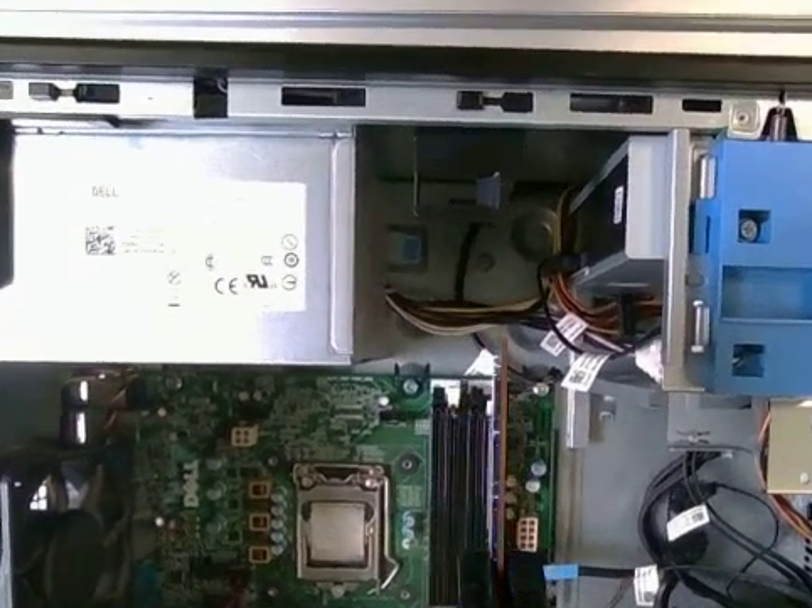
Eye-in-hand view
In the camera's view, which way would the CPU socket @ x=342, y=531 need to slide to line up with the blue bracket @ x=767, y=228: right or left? right
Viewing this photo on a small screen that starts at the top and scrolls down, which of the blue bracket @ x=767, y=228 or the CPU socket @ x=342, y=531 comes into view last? the CPU socket
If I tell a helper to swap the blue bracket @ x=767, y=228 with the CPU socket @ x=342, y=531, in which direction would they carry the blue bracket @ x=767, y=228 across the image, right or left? left
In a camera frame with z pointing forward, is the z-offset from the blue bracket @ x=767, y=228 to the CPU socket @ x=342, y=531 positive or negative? positive
